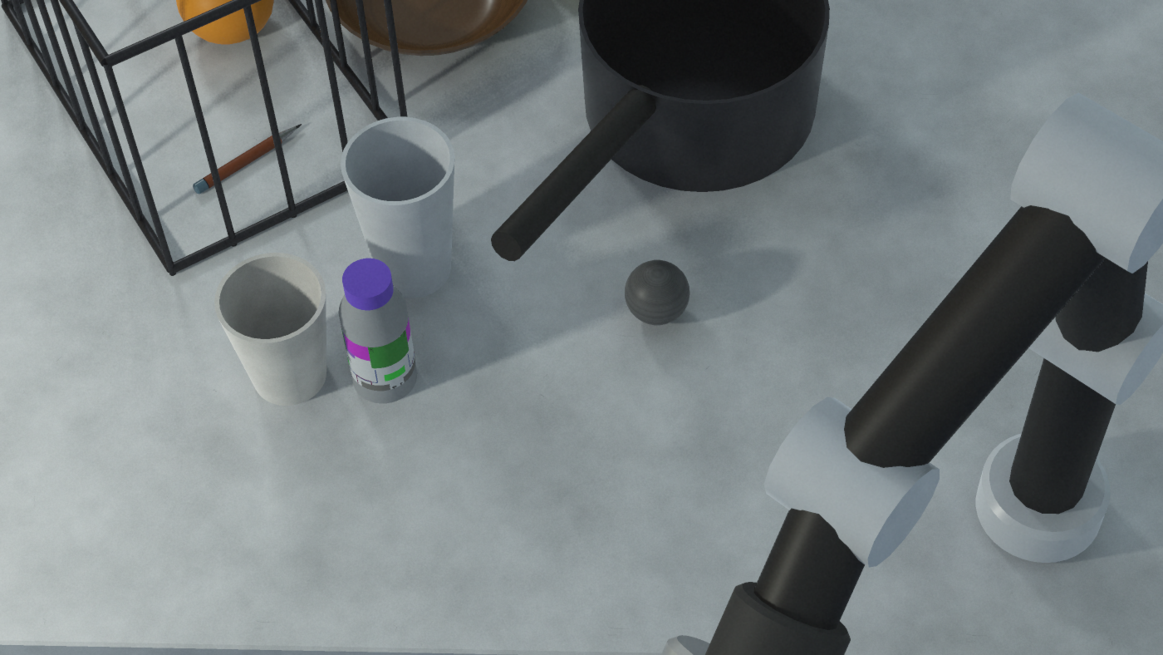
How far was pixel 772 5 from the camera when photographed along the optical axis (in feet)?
4.78

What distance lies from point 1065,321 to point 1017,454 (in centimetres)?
17.1

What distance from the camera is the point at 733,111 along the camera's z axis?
1.33 metres

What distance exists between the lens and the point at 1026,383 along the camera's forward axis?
1.31 metres

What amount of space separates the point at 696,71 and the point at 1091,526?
1.483ft

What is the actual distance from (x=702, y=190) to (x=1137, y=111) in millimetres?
317

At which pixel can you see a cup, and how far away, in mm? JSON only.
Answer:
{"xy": [401, 174], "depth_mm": 1334}

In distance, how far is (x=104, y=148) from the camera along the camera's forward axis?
4.563 ft

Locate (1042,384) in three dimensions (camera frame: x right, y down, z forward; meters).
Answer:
(0.257, 0.032, 1.131)

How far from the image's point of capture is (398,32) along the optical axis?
149.0 cm

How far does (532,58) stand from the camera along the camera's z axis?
4.849 feet

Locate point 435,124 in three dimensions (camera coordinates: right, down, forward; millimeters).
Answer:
(-104, -145, 1444)

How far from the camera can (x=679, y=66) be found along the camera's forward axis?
146.5 centimetres

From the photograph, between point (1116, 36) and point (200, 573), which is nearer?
point (200, 573)

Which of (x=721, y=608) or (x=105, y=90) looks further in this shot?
(x=105, y=90)

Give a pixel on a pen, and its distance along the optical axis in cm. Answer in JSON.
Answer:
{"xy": [242, 160], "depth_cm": 141.9}

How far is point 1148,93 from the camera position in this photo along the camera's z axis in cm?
144.6

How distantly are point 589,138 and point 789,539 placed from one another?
39.2 cm

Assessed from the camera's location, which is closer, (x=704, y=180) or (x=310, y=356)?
(x=310, y=356)
